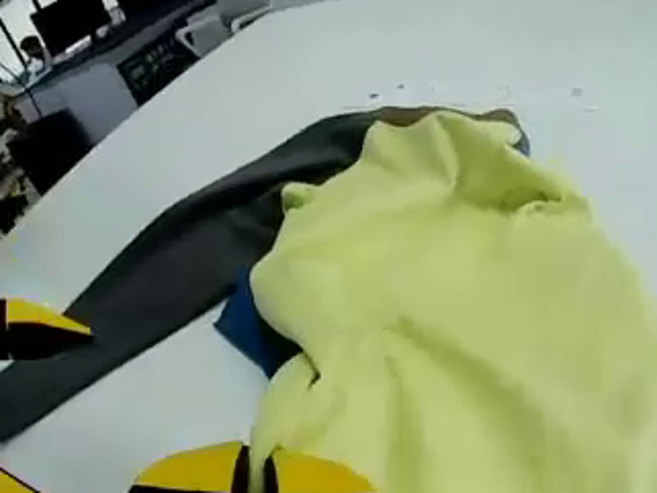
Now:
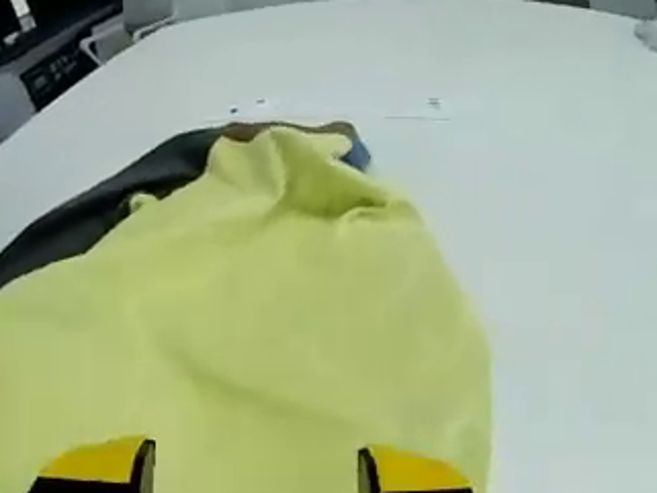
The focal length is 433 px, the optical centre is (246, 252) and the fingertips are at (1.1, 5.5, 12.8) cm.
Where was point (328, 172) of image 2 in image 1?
[505, 162]
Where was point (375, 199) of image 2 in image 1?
[550, 192]
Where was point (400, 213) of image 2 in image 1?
[573, 208]
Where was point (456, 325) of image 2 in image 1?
[642, 324]
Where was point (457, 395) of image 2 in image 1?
[649, 393]
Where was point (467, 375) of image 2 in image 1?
[656, 374]
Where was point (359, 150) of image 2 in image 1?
[523, 139]
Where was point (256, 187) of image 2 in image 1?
[422, 175]
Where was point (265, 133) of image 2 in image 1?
[429, 118]
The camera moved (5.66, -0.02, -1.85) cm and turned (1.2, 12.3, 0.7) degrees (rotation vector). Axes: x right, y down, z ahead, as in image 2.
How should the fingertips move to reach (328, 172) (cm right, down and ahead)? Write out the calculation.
Same point in image 1: (505, 162)
Lens distortion: too large to triangulate
Estimated depth ≈ 29.7 cm
Right of the camera = (x − centre x) × depth ÷ focal length = (328 − 246) × 29.7 ÷ 433 = 5.6 cm
Down from the camera = (y − centre y) × depth ÷ focal length = (172 − 252) × 29.7 ÷ 433 = -5.5 cm
From the fingertips = (right, down, depth) − fingertips = (5.6, -5.5, 29.7) − (1.1, 5.5, 12.8) = (4.5, -11.0, 16.9) cm
Between the fingers? no
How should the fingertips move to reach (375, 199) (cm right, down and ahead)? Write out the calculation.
Same point in image 1: (550, 192)
Lens distortion: too large to triangulate
Estimated depth ≈ 28.7 cm
Right of the camera ≈ 8.9 cm
Down from the camera ≈ -3.6 cm
From the fingertips = (right, down, depth) − fingertips = (8.9, -3.6, 28.7) − (1.1, 5.5, 12.8) = (7.8, -9.1, 15.9) cm
Between the fingers? no
